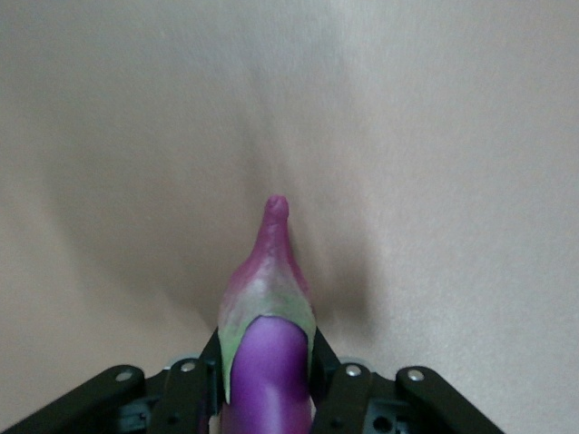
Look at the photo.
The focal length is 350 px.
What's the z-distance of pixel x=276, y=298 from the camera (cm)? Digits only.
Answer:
12.1
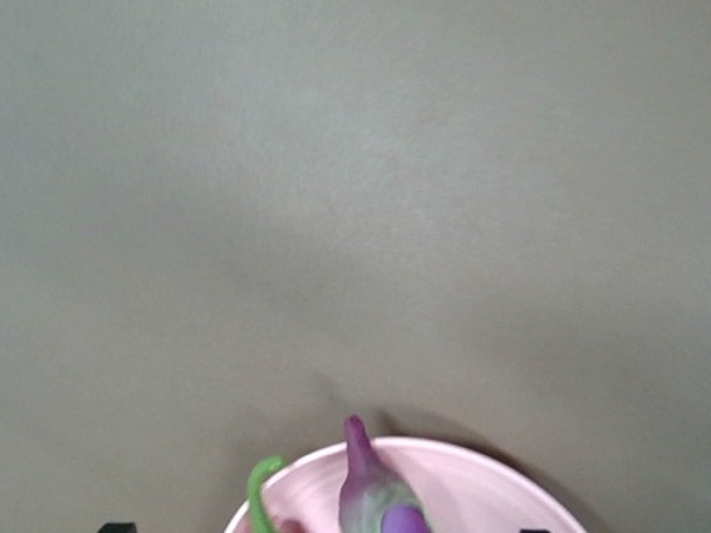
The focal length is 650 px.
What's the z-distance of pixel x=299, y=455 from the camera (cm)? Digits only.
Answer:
32.4
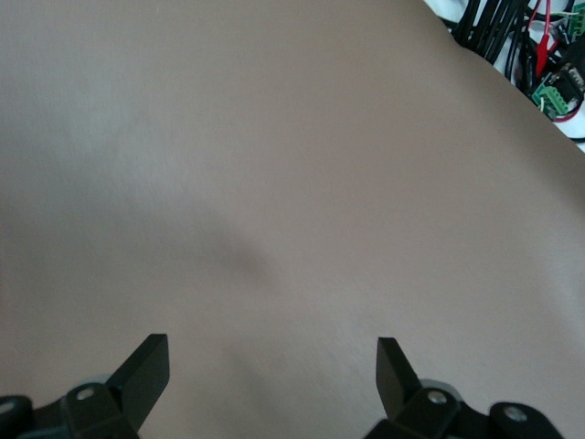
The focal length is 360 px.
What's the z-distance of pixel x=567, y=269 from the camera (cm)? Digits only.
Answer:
28.6
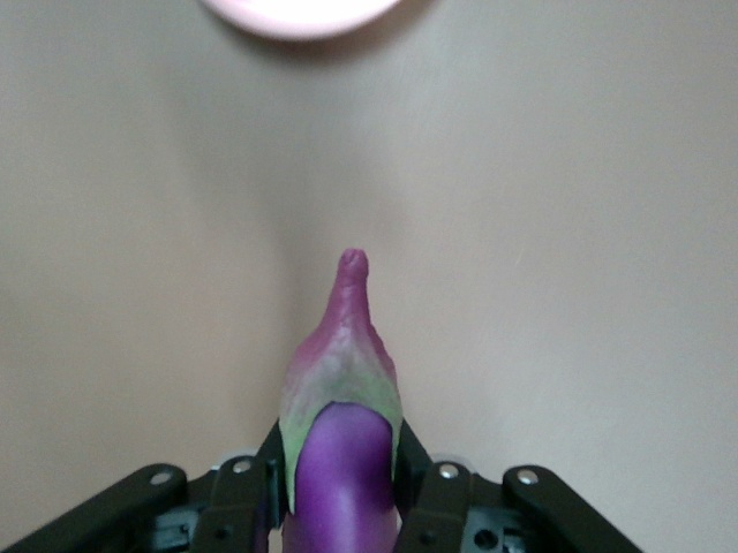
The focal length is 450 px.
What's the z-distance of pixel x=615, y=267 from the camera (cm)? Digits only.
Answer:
29.8
